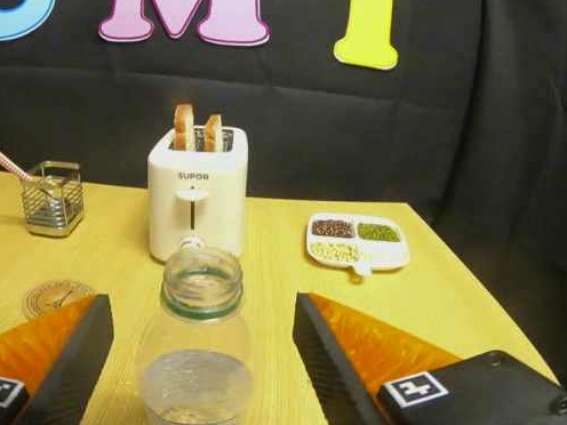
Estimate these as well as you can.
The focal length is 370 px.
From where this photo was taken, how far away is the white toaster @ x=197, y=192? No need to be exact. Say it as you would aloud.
Forty-one centimetres.

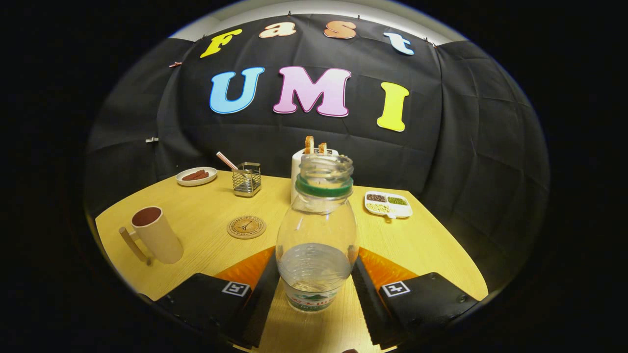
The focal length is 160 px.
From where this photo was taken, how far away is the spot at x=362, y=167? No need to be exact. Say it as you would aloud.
Seventy-four centimetres.

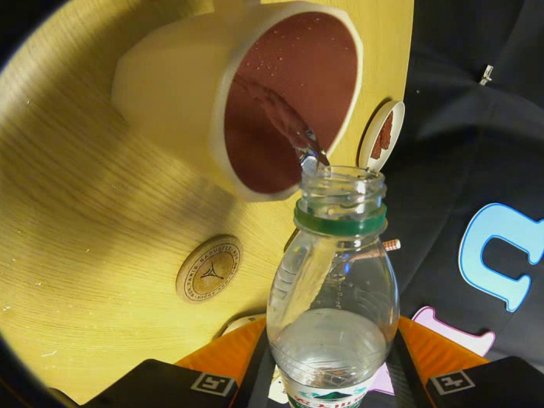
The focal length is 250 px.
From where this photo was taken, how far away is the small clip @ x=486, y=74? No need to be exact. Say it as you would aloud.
Fifty-six centimetres.

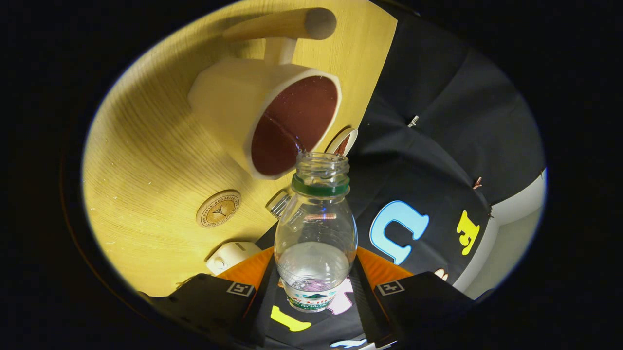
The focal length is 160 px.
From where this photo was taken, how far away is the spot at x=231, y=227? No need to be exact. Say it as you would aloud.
Thirty-six centimetres.

